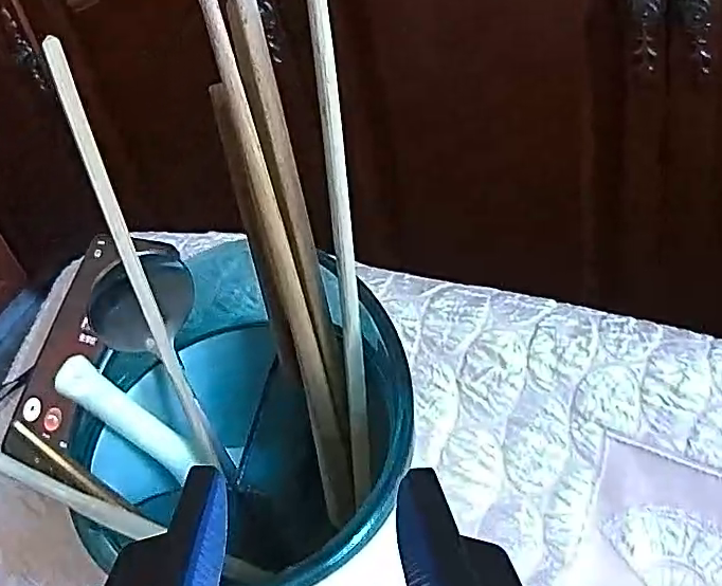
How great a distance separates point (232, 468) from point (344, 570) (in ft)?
0.282

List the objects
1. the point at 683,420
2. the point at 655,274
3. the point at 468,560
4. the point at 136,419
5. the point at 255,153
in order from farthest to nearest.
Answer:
the point at 655,274, the point at 683,420, the point at 136,419, the point at 255,153, the point at 468,560

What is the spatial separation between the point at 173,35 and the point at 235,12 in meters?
0.607

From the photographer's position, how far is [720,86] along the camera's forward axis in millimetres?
529

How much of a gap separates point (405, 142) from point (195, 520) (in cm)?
66.4

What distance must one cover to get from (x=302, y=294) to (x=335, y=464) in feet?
0.222

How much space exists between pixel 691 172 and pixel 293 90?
445mm

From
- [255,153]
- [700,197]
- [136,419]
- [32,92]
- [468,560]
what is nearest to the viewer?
[468,560]

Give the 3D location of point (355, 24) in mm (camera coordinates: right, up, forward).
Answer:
(-2, 279, 640)

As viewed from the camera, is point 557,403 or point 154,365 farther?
point 557,403

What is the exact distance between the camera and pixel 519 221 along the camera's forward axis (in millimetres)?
741

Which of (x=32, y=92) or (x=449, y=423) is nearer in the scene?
(x=449, y=423)

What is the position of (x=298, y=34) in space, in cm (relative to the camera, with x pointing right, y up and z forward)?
(-6.4, 28.2, 66.9)

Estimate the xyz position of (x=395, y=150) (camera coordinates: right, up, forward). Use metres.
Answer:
(0.041, 0.163, 0.736)

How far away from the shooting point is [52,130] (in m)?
0.918

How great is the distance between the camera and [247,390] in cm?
25.1

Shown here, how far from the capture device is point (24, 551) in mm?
308

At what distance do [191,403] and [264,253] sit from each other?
0.062 meters

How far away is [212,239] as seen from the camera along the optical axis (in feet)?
1.297

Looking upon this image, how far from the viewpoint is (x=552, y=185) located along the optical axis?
0.690 m

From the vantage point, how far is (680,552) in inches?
9.64

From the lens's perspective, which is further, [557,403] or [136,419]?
[557,403]

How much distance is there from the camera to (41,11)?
0.754m
